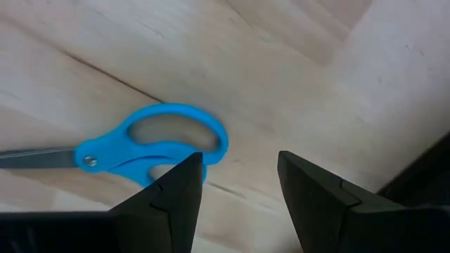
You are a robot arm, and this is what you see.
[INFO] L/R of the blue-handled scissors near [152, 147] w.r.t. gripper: left
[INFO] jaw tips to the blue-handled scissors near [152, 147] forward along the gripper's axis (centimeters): 1.5
